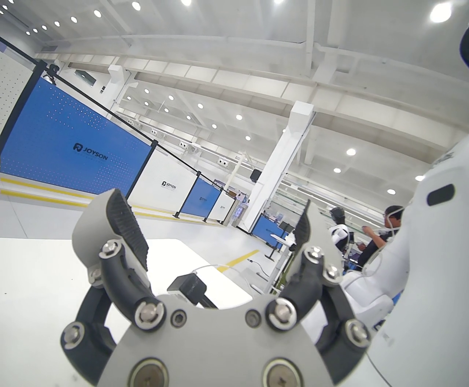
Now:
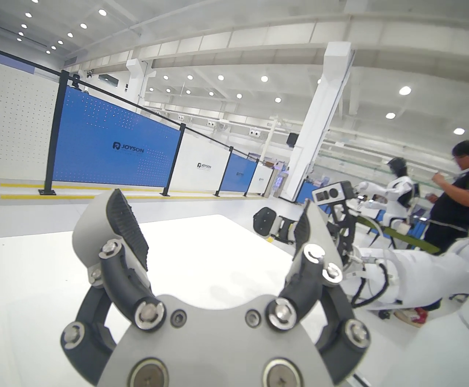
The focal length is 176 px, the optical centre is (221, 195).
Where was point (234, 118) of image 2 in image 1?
[206, 145]
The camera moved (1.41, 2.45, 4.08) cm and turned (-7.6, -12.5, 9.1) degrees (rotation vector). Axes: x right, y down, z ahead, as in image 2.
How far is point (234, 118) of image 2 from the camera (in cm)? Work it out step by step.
Match in image 1: (206, 145)
Lens distortion: small
Without the rotation = (206, 145) rotated by (7.6, 12.5, -9.1) degrees = (235, 119)
Parallax in x = 235 - 234 = 1 px, too small to triangulate
Estimated depth ~ 793.4 cm
